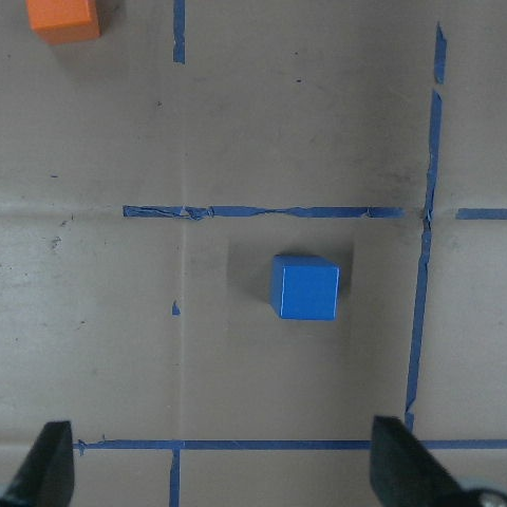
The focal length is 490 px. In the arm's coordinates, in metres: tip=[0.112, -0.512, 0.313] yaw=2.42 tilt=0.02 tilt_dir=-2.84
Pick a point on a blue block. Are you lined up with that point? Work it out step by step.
Blue block: pixel (303, 289)
Spot straight below the gripper: (193, 282)
Gap right in the picture ≈ 0.093 m
Gap up in the picture ≈ -0.001 m
Picture right, in the arm's axes = (cos(yaw), sin(yaw)) = (cos(2.42), sin(2.42)) = (-0.751, 0.661)
Picture up, in the arm's axes = (-sin(yaw), cos(yaw)) = (-0.661, -0.751)
Move = gap right × picture right + gap up × picture up = 0.093 × (-0.751, 0.661) + (-0.001) × (-0.661, -0.751) = (-0.069, 0.062) m
New position = tip + move = (0.112, -0.512) + (-0.069, 0.062) = (0.043, -0.450) m
Distance to move = √((-0.069)² + 0.062²) = 0.093 m
Lined up (within 0.02 m)? 0.093 ≥ 0.02, so no
